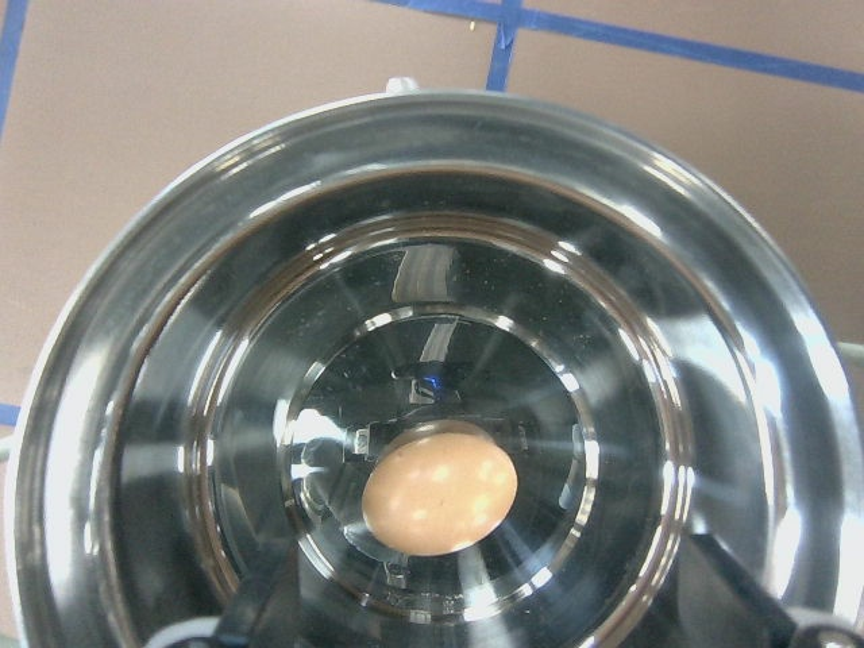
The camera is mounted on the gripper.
[request] Do you know how wide the egg is? Round it.
[reply] Probably around 6 centimetres.
